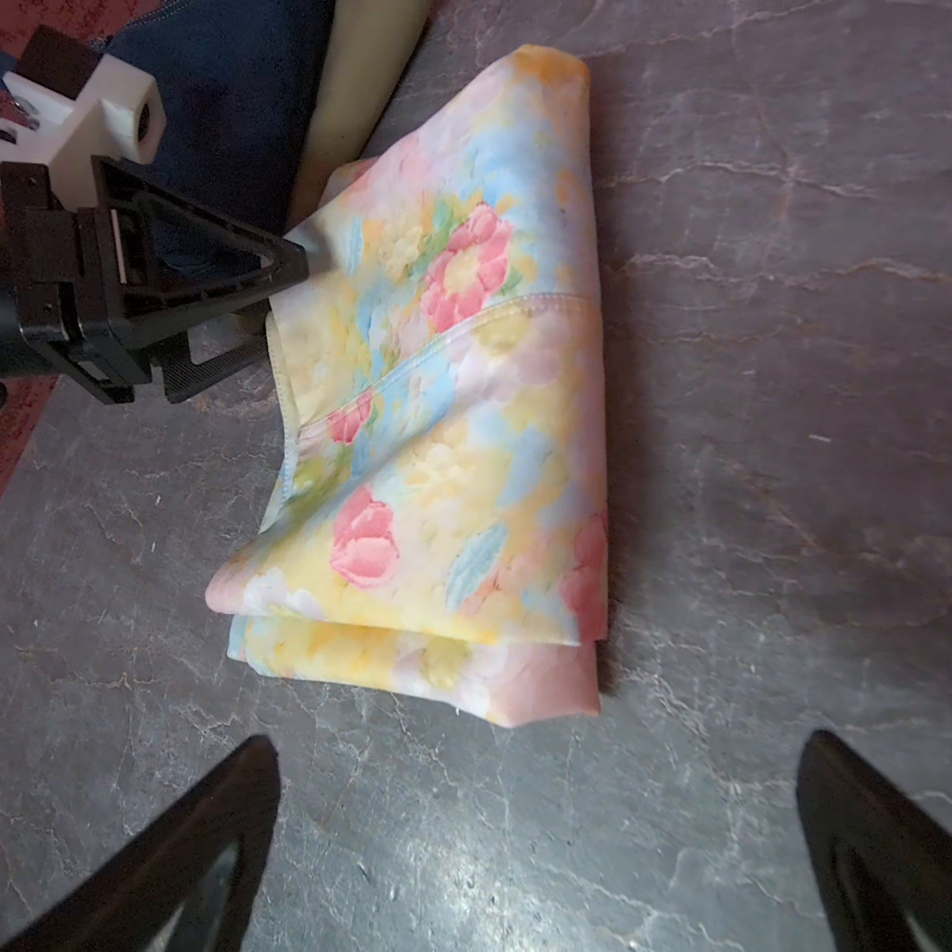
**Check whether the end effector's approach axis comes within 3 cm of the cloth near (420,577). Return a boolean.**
False

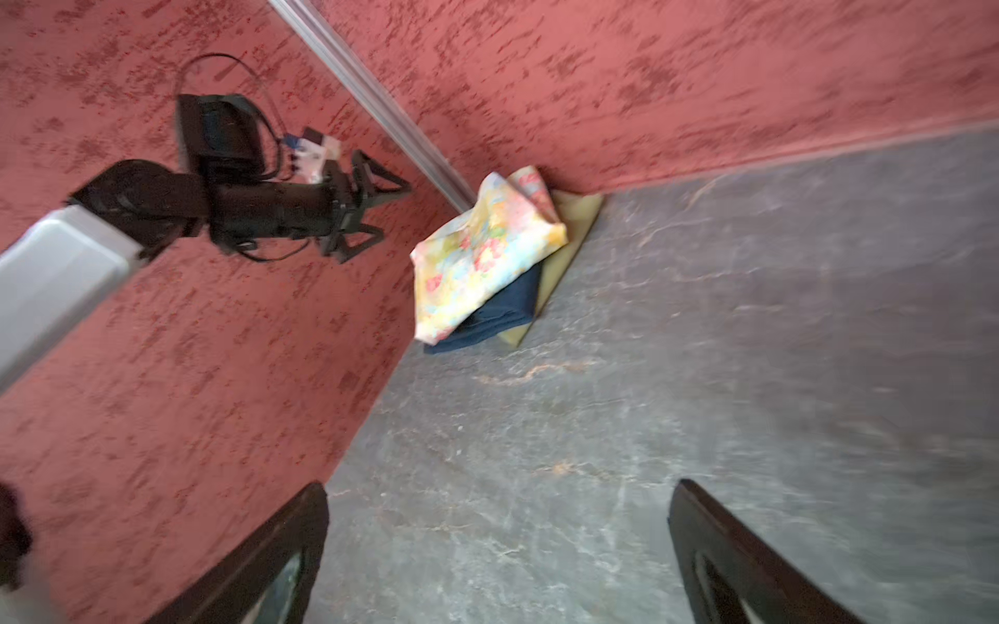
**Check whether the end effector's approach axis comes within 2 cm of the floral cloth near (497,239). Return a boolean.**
False

